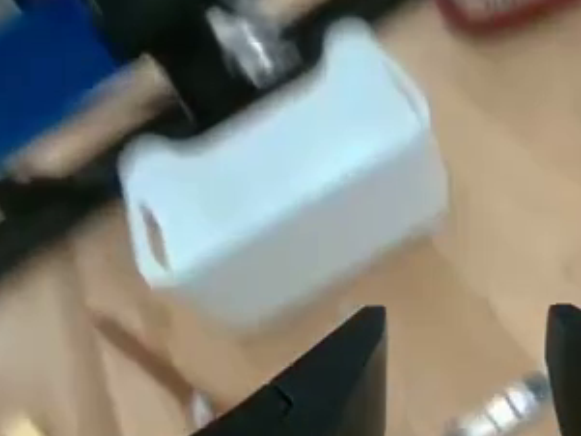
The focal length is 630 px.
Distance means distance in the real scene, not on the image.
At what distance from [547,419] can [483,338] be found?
0.193ft

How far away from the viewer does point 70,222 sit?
1.933ft

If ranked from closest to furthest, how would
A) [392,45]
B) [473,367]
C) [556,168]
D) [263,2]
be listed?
[473,367], [556,168], [392,45], [263,2]

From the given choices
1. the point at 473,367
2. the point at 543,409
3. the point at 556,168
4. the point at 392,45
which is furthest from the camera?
the point at 392,45

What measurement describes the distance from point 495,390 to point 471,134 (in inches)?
7.70

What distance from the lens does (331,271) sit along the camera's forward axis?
0.404 m

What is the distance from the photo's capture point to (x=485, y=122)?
1.448ft

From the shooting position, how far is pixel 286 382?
0.076 meters

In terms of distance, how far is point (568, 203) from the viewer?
36.7 centimetres

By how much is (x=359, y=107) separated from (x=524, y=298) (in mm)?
175

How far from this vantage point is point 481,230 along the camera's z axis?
38.6 centimetres

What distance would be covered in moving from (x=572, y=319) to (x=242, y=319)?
332mm

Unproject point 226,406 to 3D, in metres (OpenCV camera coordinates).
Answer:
(-0.037, 0.116, 0.398)

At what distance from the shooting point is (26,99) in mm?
1993

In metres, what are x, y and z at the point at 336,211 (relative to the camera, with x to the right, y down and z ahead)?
(0.028, -0.004, 0.365)

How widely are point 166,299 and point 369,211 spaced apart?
0.185m

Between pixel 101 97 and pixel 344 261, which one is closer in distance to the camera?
pixel 344 261

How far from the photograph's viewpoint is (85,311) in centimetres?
51.7

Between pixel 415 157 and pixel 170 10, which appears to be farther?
pixel 170 10

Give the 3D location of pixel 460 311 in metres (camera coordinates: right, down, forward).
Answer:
(0.100, 0.056, 0.359)

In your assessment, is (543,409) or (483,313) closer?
(543,409)

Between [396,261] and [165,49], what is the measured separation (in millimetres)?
261

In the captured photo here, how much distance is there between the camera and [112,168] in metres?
0.588
